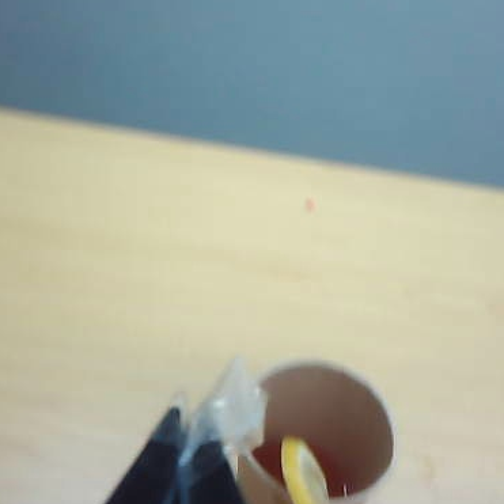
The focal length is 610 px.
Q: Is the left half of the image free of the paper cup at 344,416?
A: Yes.
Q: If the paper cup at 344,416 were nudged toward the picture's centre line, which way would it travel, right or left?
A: Left.
